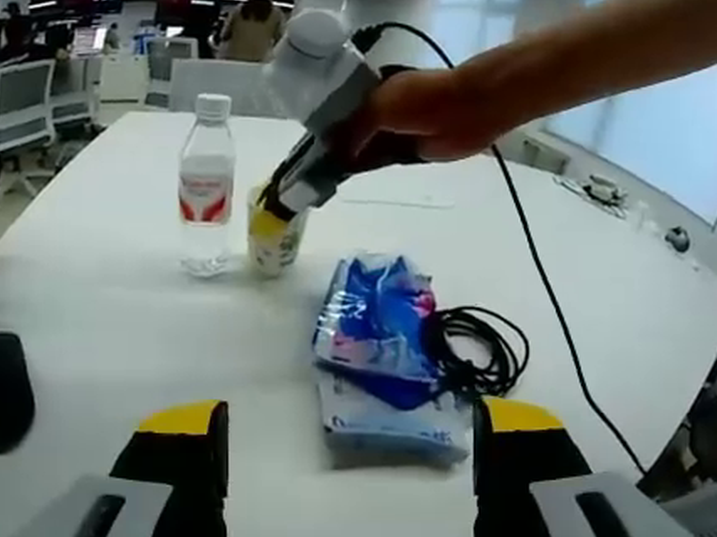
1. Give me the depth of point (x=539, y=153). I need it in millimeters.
2191 millimeters or so.
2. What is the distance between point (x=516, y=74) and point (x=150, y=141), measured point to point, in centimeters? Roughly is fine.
About 75 centimeters, straight-line.
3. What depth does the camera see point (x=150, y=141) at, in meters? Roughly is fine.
I'd estimate 0.65 meters.
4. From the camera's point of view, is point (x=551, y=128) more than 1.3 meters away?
Yes
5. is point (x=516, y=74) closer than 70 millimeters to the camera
No
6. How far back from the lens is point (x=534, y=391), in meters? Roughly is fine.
0.30 meters from the camera.
